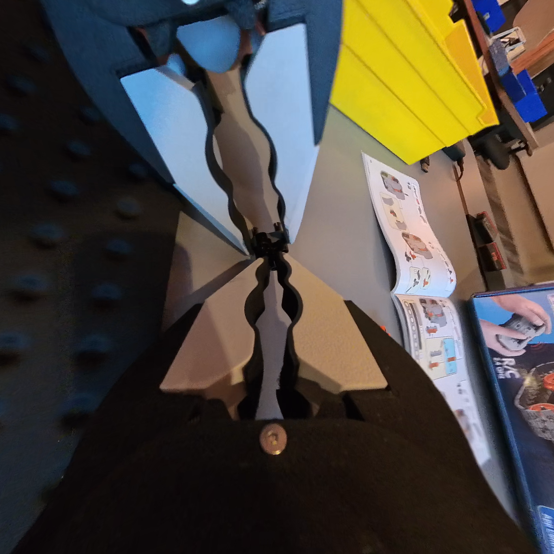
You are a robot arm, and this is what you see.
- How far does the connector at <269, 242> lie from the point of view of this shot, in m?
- approximately 0.152 meters
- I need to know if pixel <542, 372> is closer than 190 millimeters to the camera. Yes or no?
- no
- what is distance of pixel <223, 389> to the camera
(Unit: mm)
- approximately 66 millimeters
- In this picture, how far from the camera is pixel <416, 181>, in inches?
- approximately 14.1 inches
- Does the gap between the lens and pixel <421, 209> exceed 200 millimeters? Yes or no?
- yes
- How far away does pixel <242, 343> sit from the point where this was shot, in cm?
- approximately 7.7 centimeters
